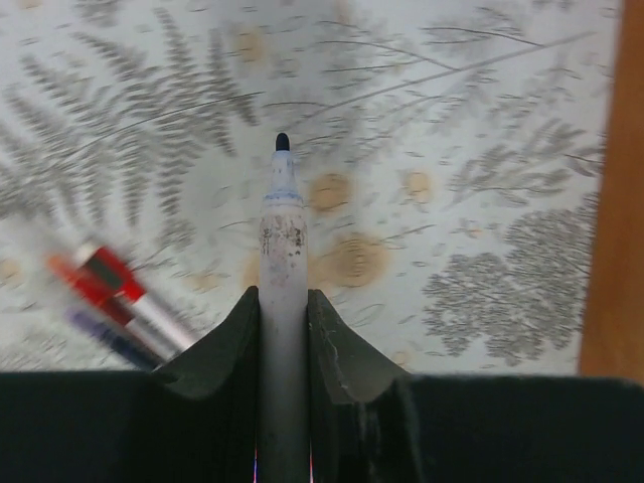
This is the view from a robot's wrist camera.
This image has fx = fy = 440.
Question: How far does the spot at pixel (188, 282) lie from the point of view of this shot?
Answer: 9 inches from the camera.

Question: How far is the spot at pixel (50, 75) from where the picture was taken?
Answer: 8 inches from the camera.

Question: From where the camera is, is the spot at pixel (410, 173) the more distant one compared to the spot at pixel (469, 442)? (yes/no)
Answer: yes

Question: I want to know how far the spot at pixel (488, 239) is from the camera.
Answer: I'd estimate 9 inches.

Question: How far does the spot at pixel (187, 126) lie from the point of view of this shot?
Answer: Close to 8 inches.

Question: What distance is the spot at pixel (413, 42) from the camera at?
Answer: Its depth is about 8 inches.

